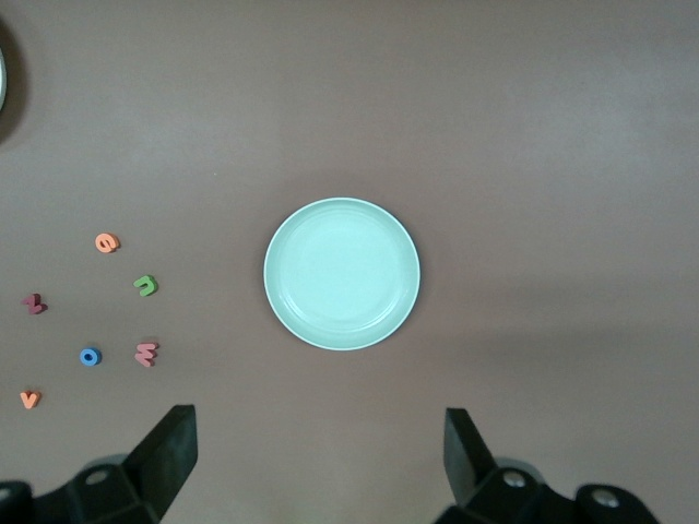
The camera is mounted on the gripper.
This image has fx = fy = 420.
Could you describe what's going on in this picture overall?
A camera looks down on a plain grey-brown surface with a turquoise plate near the middle and a scattering of small colourful letter-like pieces on the left. Two dark gripper fingers reach in from the bottom, and part of another round, pale object shows at the left edge.

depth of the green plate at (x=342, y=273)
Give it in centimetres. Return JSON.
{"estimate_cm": 55.8}

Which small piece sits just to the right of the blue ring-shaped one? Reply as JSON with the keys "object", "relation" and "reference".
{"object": "pink zigzag-shaped piece", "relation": "right of", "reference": "blue ring-shaped piece"}

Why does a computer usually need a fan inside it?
A fan moves warm air away from parts such as the processor so they don't overheat.

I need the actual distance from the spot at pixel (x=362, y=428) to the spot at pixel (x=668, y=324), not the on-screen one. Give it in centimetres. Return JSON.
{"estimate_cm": 43.8}

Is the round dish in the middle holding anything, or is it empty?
The dish in the middle is empty.

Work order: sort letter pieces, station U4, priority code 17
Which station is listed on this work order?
Station U4

